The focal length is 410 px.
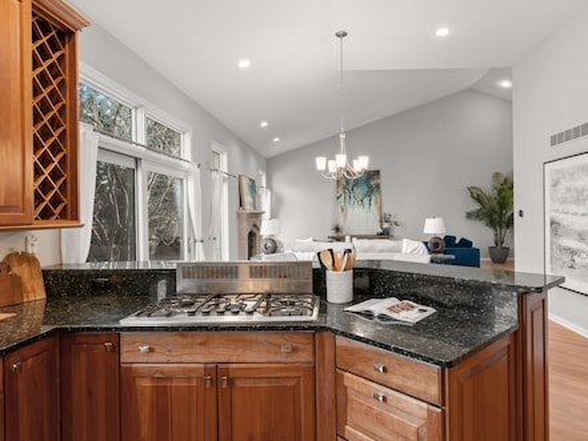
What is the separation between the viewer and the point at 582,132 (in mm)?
3849

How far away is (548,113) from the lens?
446 centimetres

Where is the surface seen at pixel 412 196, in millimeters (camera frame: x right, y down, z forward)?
(2955, -597, 9947)

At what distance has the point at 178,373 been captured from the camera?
5.97ft

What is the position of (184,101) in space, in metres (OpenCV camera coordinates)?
(-1.27, -1.41, 4.97)

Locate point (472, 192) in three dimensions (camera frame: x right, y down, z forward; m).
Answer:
(4.32, -0.68, 9.55)

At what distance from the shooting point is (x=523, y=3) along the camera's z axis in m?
3.65

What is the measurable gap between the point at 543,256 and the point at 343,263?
12.0 feet

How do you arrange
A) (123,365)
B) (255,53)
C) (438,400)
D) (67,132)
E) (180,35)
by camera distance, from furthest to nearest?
(255,53), (180,35), (67,132), (123,365), (438,400)

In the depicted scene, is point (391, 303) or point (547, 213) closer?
point (391, 303)

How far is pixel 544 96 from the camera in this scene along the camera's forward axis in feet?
14.9

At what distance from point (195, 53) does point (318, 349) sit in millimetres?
3231

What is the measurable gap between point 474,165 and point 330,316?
906 centimetres

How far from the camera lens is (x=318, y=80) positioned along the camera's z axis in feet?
18.8

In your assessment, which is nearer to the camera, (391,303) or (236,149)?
(391,303)

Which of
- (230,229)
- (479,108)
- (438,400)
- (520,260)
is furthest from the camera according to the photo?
(479,108)

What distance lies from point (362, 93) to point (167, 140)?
3.97 metres

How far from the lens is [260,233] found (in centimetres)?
860

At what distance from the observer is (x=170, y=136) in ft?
15.7

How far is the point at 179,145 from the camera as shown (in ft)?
16.6

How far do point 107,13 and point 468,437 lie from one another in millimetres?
3360

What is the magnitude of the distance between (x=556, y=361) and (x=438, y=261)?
2540 mm

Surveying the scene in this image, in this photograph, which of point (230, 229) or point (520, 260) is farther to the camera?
point (230, 229)
